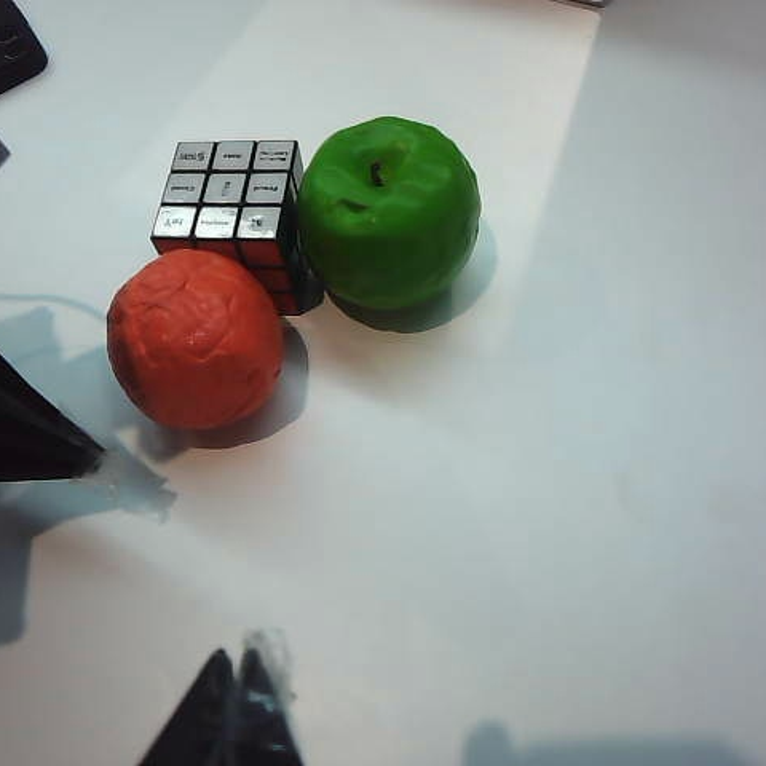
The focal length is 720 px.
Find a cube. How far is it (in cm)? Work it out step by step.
Pixel: (229, 203)
Opposite edges: (153, 227), (297, 227)
Size in the image = 297 - 153 = 144 px
True size ≈ 6.2 cm
Distance from the camera = focal length · true size / size in the image = 720 · 6.2 / 144 = 31.0 cm
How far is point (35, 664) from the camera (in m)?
0.29
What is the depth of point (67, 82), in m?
0.46
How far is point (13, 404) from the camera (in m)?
0.26
